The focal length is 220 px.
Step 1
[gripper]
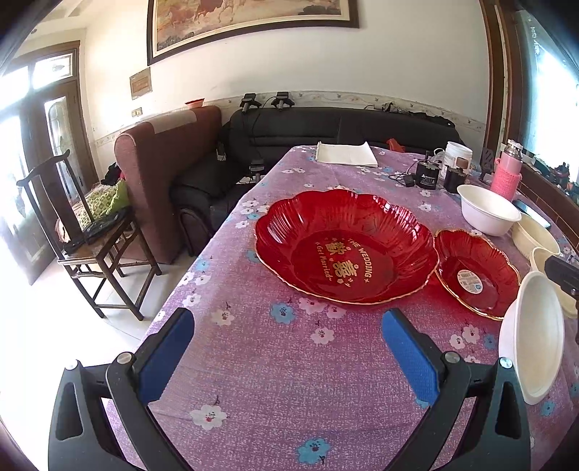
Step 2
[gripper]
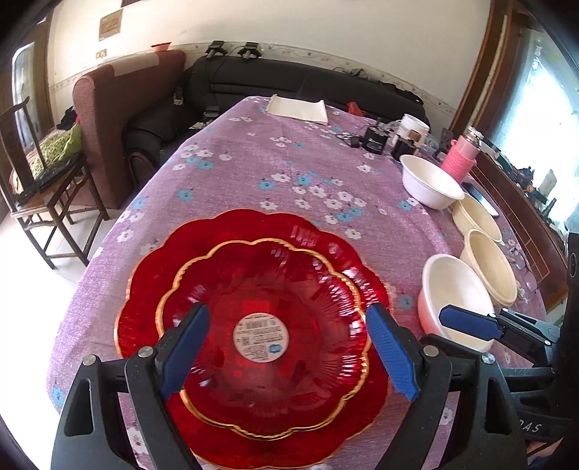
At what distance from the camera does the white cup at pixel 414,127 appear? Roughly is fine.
0.5 m
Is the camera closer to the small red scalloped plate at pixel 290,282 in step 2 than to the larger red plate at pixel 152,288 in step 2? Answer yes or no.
no
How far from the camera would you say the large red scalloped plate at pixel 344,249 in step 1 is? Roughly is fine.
0.3 m
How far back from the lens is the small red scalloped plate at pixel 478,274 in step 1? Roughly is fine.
0.2 m
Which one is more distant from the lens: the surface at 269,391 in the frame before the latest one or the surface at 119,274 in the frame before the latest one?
the surface at 119,274 in the frame before the latest one
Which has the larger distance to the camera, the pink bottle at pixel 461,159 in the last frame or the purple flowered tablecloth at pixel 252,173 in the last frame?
the pink bottle
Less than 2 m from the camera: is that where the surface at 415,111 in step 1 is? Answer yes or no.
yes
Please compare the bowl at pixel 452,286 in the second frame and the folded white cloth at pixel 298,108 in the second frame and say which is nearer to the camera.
the bowl
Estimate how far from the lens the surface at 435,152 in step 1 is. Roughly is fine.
1.3 m
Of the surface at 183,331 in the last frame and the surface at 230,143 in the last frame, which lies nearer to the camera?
the surface at 183,331 in the last frame
